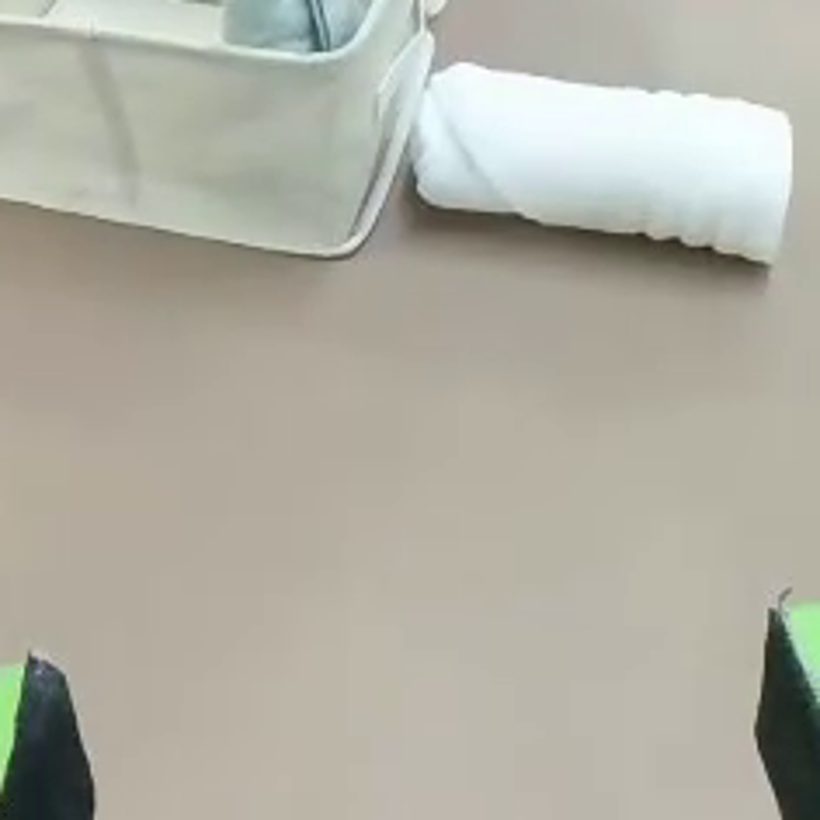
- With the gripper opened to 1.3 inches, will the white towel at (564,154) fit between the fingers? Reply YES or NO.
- NO
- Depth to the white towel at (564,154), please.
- It's about 26.1 inches away.
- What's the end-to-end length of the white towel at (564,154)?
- I'd guess 8.0 inches.
